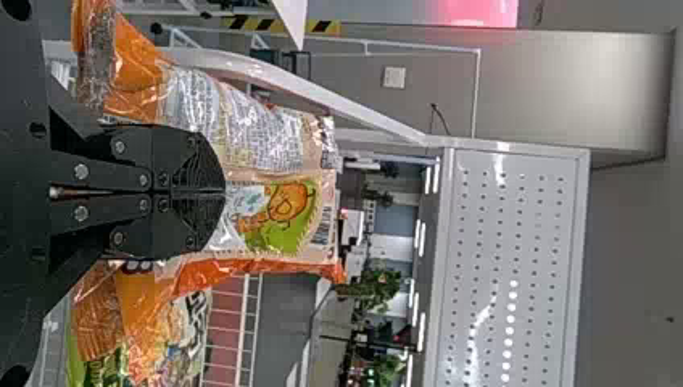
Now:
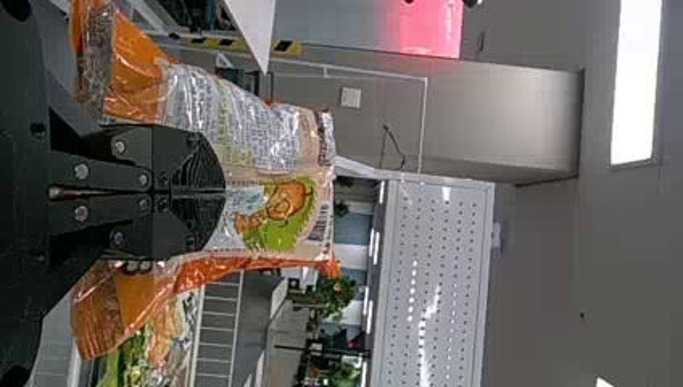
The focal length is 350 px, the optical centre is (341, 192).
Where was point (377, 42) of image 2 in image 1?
[424, 17]
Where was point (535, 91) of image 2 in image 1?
[612, 59]
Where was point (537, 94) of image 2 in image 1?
[613, 62]
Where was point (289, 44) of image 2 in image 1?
[327, 24]
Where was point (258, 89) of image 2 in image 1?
[295, 70]
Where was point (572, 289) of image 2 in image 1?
[657, 289]
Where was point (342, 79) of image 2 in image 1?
[384, 58]
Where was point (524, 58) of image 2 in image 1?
[594, 26]
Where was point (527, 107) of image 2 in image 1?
[600, 78]
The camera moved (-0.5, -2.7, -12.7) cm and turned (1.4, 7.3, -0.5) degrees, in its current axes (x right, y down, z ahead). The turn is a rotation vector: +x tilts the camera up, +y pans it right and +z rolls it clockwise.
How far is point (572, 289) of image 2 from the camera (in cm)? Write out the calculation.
Same point in image 1: (657, 289)
Lens distortion: small
Without the rotation = (657, 289) rotated by (-1.4, -7.3, 0.5) degrees = (585, 291)
Disparity in x = 585 - 572 = 13 px
Pixels from centre = 585 - 341 = 244 px
Depth = (focal length * move right - pixels from centre * move ahead) / disparity = (350 * (-0.5) - 244 * (-12.7)) / 13 = (-175 - (-3098.8)) / 13 = 2923.8 / 13 = 224.9 cm
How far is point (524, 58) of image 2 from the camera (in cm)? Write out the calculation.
Same point in image 1: (594, 26)
Lens distortion: small
Without the rotation = (594, 26) rotated by (-1.4, -7.3, 0.5) degrees = (531, 50)
Disparity in y = 50 - 58 = -8 px, too small to triangulate
Estimated depth: about 321.5 cm
